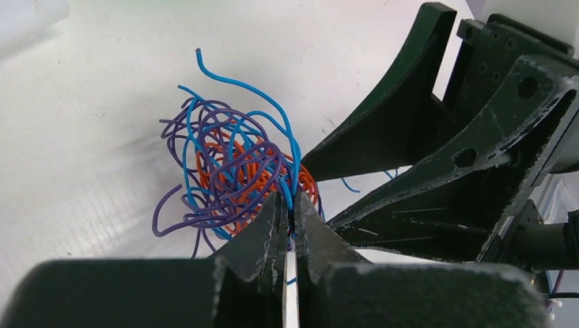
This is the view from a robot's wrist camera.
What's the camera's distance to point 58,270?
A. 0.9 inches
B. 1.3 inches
B

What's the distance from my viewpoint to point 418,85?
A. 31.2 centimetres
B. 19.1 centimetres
B

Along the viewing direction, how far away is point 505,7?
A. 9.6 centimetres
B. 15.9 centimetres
B

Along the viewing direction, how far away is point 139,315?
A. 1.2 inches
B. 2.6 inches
A

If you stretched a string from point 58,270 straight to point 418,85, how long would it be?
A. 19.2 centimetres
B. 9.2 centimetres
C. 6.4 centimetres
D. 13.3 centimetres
A

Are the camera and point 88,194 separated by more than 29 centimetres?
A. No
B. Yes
A

